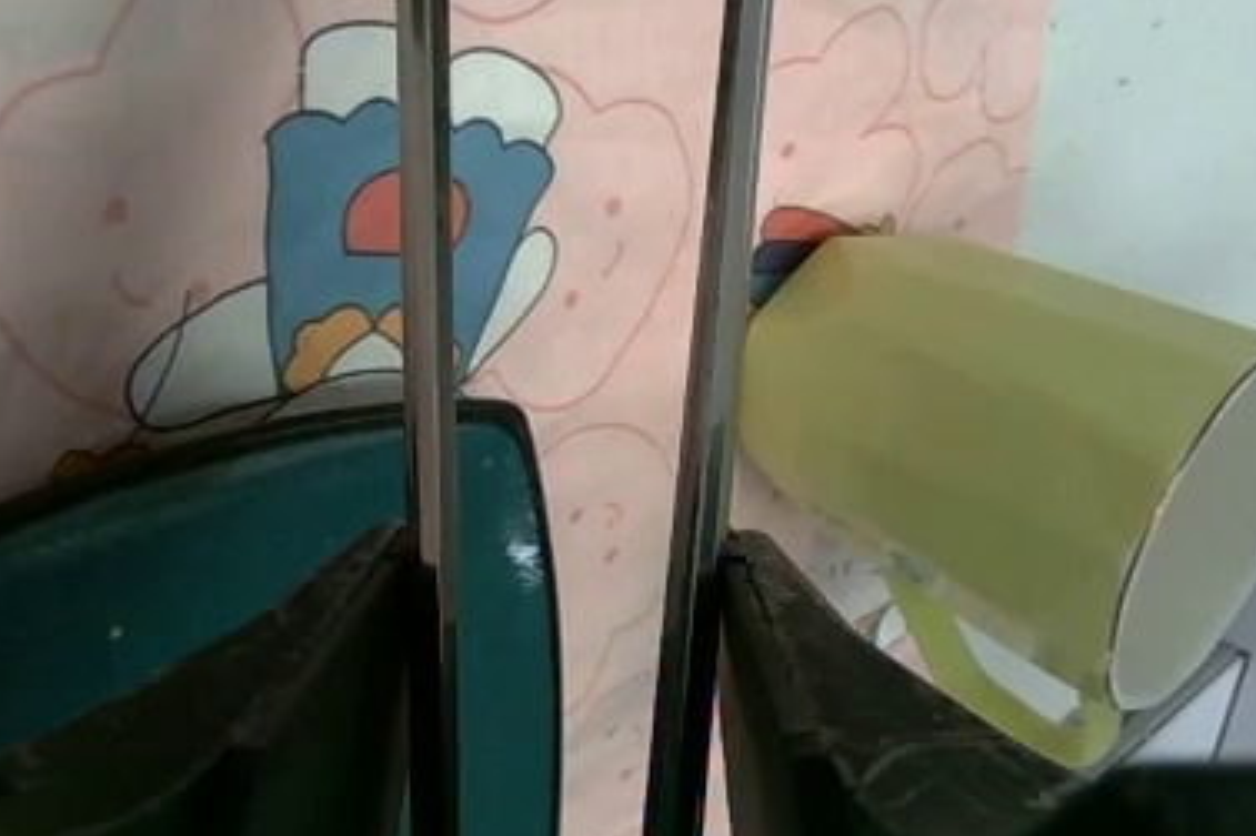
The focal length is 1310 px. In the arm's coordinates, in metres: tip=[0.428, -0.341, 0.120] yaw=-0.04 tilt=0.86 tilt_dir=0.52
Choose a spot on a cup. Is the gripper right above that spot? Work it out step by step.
Cup: pixel (1064, 454)
Spot straight below the gripper: (167, 321)
Error right in the image ≈ 0.133 m
Error up in the image ≈ -0.041 m
Image right, in the arm's axes = (cos(yaw), sin(yaw)) = (cos(-0.04), sin(-0.04)) = (0.999, -0.040)
Image up, in the arm's axes = (-sin(yaw), cos(yaw)) = (0.040, 0.999)
Move = error right · image right + error up · image up = 0.133 · (0.999, -0.040) + (-0.041) · (0.040, 0.999) = (0.131, -0.046) m
Target = tip + move = (0.428, -0.341) + (0.131, -0.046) = (0.559, -0.387) m
Distance to move = √(0.131² + (-0.046)²) = 0.139 m
Lined up (within 0.02 m)? 0.139 ≥ 0.02, so no
